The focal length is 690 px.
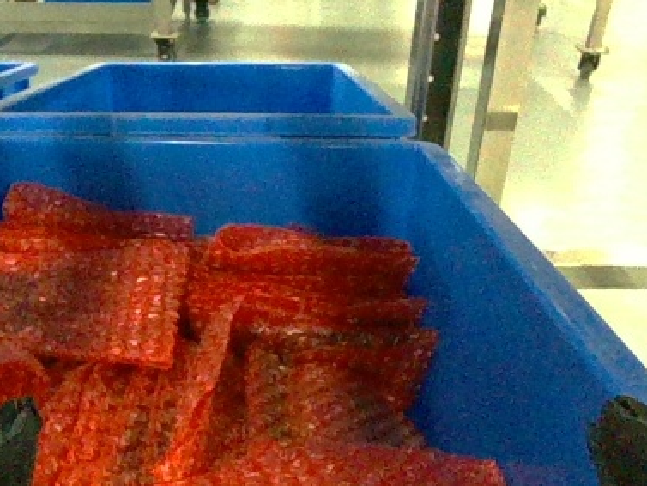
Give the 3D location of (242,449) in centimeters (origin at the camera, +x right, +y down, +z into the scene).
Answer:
(-3.8, 9.8, 32.1)

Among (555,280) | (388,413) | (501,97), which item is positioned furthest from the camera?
(501,97)

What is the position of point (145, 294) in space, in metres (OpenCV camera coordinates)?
(-0.106, 0.030, 0.399)

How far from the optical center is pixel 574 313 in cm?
26.4

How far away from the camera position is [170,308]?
39.0cm

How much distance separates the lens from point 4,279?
16.68 inches

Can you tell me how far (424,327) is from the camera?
43.8 centimetres

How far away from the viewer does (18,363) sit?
31.1 cm

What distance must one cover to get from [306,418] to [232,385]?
4.6 cm

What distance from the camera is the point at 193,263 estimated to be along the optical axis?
1.474 ft

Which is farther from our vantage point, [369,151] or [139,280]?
[369,151]

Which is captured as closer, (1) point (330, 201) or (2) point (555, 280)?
(2) point (555, 280)

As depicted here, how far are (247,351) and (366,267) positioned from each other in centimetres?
9.4

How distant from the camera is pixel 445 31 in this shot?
0.77 metres

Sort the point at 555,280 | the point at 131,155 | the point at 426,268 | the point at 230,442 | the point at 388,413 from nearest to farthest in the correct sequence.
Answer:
the point at 555,280
the point at 230,442
the point at 388,413
the point at 426,268
the point at 131,155

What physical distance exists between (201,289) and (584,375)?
24.8cm

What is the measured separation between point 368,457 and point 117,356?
0.481 ft

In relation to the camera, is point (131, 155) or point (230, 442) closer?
point (230, 442)

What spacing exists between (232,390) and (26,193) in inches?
8.71

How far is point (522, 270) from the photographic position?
0.30 meters

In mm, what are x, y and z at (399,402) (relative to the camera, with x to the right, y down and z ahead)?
(44, 95, 415)

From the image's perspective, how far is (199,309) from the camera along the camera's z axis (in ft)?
1.34

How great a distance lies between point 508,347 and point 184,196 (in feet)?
0.97
